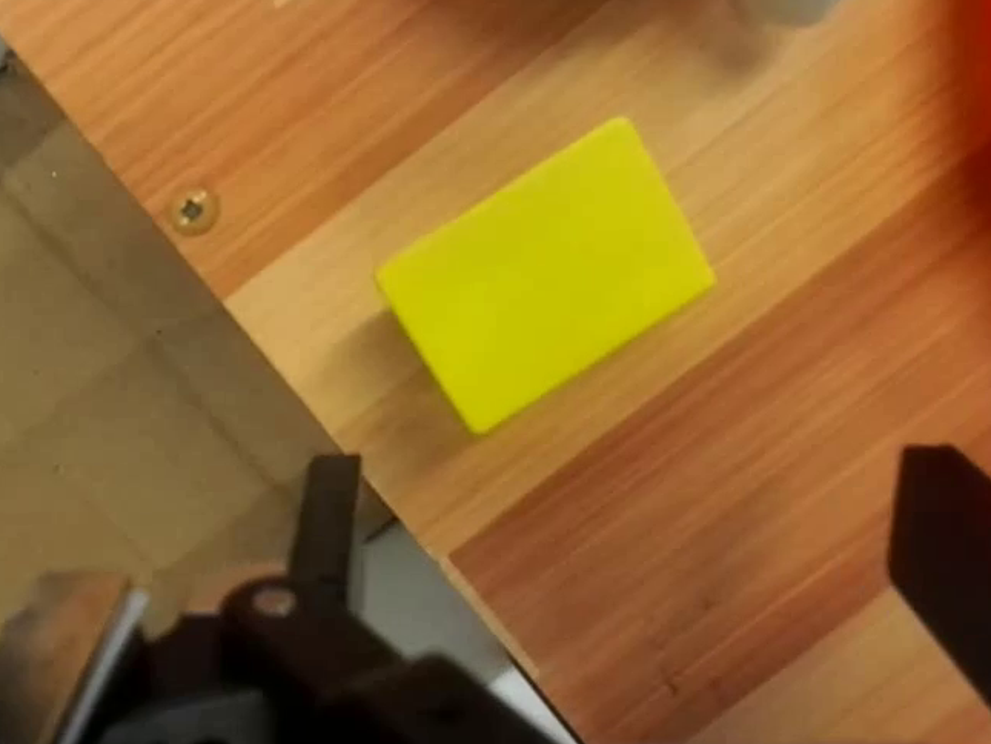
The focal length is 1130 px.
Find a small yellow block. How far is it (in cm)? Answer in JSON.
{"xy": [547, 277], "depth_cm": 14.8}
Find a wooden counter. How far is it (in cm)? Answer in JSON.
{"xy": [755, 515], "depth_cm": 19.6}
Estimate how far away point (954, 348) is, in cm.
19.4
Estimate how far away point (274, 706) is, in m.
0.11
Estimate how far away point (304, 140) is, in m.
0.17
